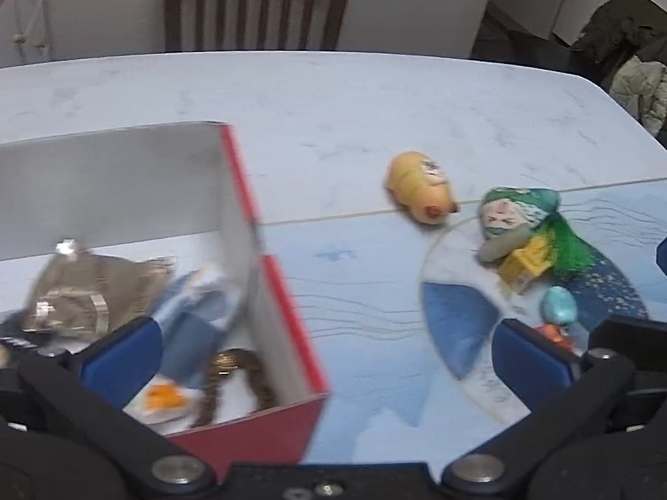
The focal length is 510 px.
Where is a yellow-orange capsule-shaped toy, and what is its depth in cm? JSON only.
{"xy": [420, 189], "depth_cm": 44.0}
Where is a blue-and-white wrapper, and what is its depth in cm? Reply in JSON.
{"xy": [198, 319], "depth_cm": 29.4}
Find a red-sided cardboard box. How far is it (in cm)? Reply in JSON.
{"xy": [243, 183], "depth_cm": 30.8}
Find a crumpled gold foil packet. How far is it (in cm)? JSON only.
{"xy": [96, 292], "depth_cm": 29.3}
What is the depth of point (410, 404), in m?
0.328
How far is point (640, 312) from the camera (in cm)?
42.4
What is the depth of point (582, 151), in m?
0.616
